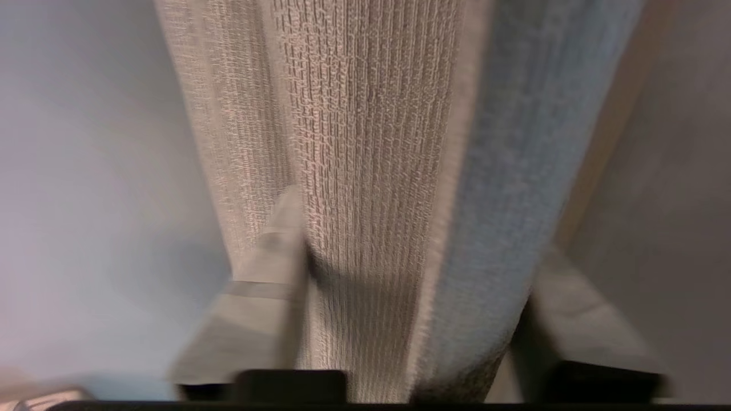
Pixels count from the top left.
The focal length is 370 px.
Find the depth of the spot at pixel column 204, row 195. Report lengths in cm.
That's 54.4 centimeters.
